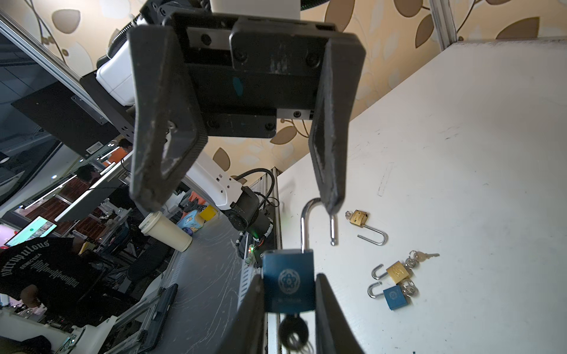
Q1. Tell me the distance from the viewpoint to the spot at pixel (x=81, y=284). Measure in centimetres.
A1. 199cm

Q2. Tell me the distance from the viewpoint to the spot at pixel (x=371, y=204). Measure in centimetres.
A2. 41cm

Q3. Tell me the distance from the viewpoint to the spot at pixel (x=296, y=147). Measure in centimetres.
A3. 80cm

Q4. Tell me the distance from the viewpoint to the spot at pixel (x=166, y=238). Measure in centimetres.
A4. 79cm

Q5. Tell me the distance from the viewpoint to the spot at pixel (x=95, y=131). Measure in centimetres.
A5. 76cm

